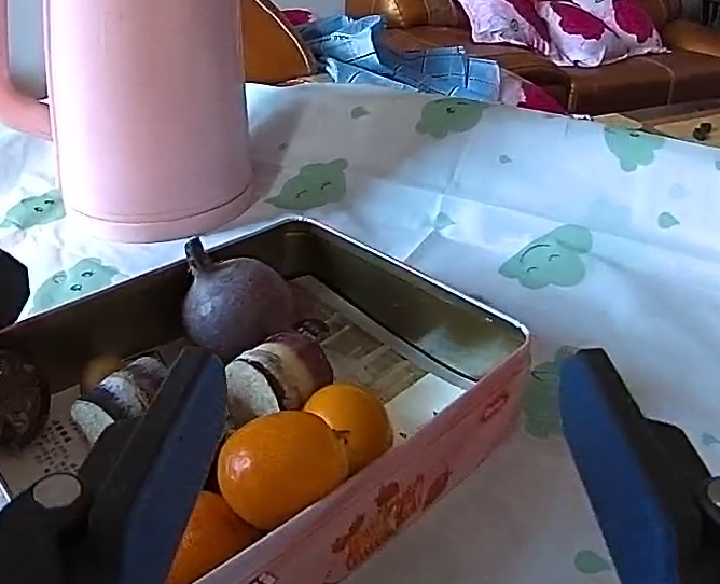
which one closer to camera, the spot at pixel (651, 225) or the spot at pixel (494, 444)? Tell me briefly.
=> I'd say the spot at pixel (494, 444).
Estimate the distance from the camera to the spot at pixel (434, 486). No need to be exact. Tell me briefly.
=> I'd say 24 centimeters.
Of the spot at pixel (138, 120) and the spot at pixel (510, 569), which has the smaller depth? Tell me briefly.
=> The spot at pixel (510, 569) is closer.
